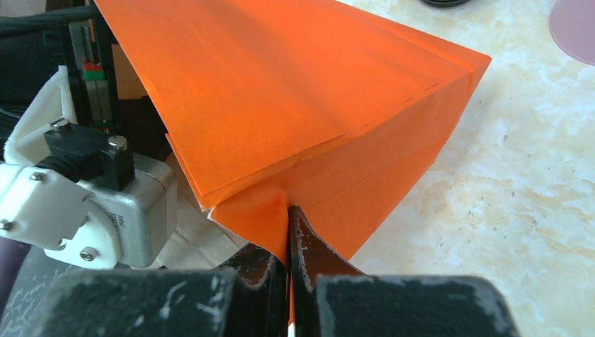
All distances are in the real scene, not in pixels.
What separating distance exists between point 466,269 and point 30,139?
1.057 ft

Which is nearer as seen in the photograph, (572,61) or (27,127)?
(27,127)

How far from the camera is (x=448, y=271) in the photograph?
0.28 meters

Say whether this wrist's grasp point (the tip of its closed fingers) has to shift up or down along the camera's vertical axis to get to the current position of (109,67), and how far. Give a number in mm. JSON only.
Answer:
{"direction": "up", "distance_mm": 64}

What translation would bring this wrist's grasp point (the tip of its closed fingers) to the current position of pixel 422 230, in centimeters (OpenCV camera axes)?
(12.8, 3.9, 15.2)

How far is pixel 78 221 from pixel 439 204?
0.30 metres

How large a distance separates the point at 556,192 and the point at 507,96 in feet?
0.34

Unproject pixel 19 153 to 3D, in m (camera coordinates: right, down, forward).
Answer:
(-0.087, -0.005, 0.094)

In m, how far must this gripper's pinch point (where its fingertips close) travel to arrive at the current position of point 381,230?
0.19

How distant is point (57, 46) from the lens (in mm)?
123

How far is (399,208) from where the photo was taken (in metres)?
0.31

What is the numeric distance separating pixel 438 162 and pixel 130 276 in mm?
323

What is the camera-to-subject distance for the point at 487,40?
32.5cm

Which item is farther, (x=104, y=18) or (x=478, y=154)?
(x=478, y=154)

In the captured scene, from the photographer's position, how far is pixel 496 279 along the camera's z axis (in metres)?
0.27

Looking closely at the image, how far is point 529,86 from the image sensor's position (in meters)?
0.30

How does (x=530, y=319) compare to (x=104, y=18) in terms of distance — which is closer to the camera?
(x=104, y=18)

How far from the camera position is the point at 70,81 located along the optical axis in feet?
0.40

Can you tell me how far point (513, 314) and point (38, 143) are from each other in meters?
0.35

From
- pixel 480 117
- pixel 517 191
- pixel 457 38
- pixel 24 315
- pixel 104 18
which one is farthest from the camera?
pixel 24 315

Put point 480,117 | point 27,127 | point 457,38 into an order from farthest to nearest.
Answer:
point 457,38 > point 480,117 > point 27,127

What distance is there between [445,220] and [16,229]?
1.020 feet

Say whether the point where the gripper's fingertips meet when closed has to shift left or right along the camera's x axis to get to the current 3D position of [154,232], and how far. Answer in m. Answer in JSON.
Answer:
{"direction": "left", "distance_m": 0.050}

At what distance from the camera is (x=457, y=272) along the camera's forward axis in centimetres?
28.2

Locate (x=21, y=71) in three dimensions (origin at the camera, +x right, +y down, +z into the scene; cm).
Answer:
(-12.2, -4.3, 13.2)

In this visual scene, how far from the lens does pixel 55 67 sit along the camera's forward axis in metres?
0.13

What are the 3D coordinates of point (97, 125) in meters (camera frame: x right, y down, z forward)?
(-0.090, -0.020, 0.135)
